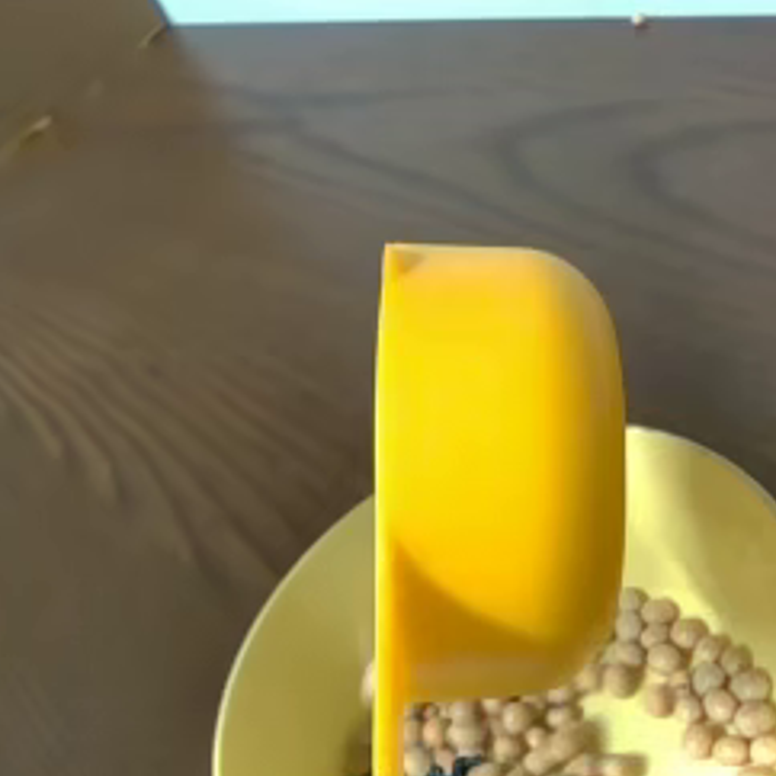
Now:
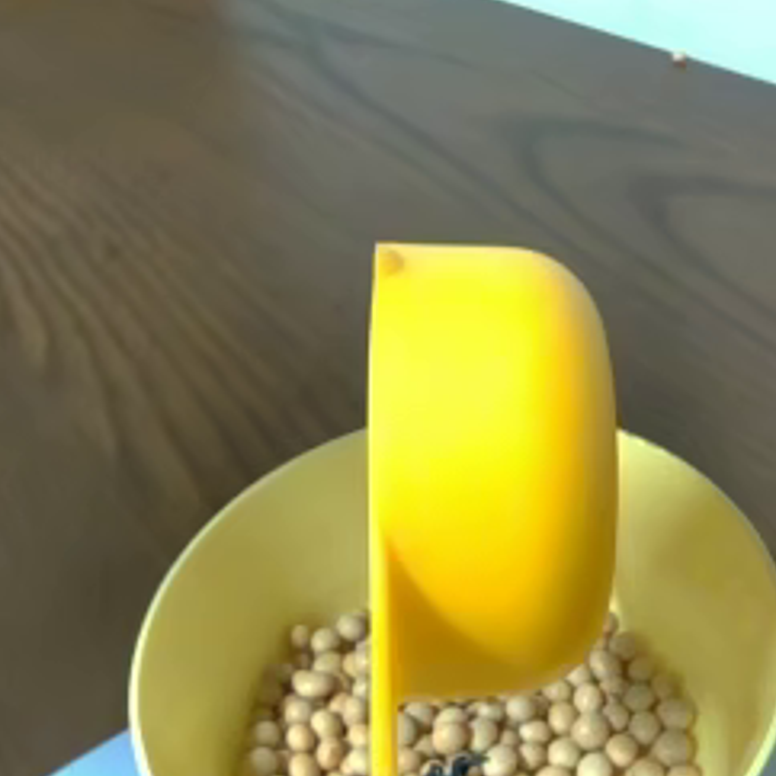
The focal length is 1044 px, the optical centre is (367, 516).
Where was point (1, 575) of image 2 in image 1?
[116, 703]
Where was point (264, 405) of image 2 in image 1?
[317, 477]
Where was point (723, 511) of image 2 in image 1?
[729, 478]
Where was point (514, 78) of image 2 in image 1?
[484, 91]
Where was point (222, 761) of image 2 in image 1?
out of view
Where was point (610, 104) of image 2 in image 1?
[581, 87]
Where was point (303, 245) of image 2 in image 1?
[321, 313]
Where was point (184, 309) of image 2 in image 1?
[227, 406]
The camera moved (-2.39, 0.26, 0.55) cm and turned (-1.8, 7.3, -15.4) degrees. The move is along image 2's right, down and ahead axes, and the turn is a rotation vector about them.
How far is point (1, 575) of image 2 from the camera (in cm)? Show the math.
Same point in image 1: (116, 703)
Lens distortion: small
With the camera's turn undone = (116, 703) rotated by (1.8, -7.3, 15.4) degrees = (-66, 583)
Disparity in x = -66 - 1 = -67 px
Pixels from centre = -66 - 367 = -433 px
Depth = (focal length · move right - pixels from centre · move ahead) / disparity = (1044 · (-2.39) - (-433) · 0.55) / (-67) = (-2495.16 - (-238.15)) / (-67) = -2257.01 / (-67) = 33.7 cm
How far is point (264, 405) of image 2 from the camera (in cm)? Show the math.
Same point in image 1: (317, 477)
Lens distortion: small
With the camera's turn undone = (317, 477) rotated by (1.8, -7.3, 15.4) degrees = (200, 414)
Disparity in x = 200 - 264 = -64 px
Pixels from centre = 200 - 367 = -167 px
Depth = (focal length · move right - pixels from centre · move ahead) / disparity = (1044 · (-2.39) - (-167) · 0.55) / (-64) = (-2495.16 - (-91.85)) / (-64) = -2403.31 / (-64) = 37.6 cm
